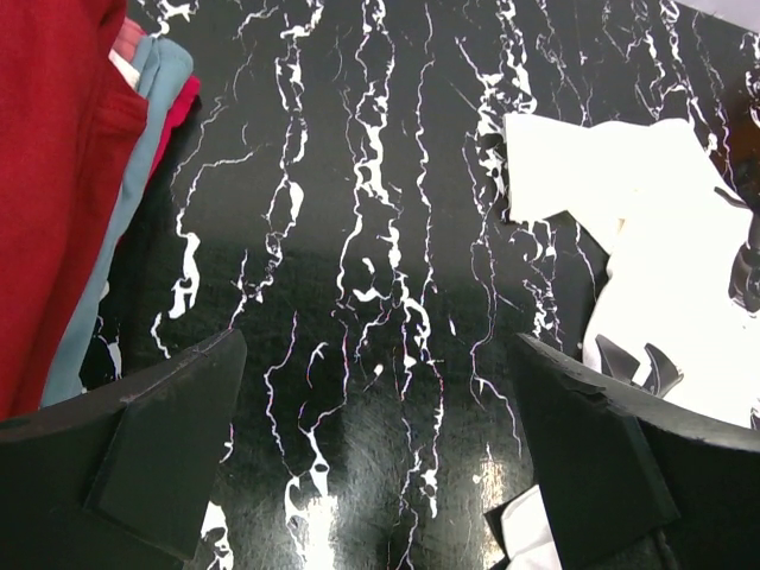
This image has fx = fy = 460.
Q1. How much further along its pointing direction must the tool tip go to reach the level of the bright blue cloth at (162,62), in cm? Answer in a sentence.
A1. The forward distance from the fingertips along the approach axis to the bright blue cloth at (162,62) is 18.1 cm.

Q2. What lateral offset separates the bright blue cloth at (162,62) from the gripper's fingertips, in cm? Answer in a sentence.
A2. The left/right gap between the gripper fingers and the bright blue cloth at (162,62) measures 12.3 cm left.

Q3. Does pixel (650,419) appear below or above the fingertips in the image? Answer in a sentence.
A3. Pixel (650,419) appears below the fingertips in the image.

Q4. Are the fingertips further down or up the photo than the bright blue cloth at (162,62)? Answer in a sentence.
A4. In the photo, the fingertips appear further down.

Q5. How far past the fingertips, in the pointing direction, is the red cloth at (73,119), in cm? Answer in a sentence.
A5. To be level with the red cloth at (73,119), the gripper must still advance 8.8 cm.

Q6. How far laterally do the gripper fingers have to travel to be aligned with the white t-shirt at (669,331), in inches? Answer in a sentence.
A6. For the fingers to line up with the white t-shirt at (669,331), the hand should shift 8.6 in right.

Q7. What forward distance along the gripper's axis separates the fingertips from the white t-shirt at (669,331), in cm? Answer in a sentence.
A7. Looking down the gripper's axis, the fingertips are behind the white t-shirt at (669,331) by 12.0 cm.

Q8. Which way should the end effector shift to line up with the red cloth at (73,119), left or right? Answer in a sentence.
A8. Relative to the end effector, the red cloth at (73,119) falls on the left.

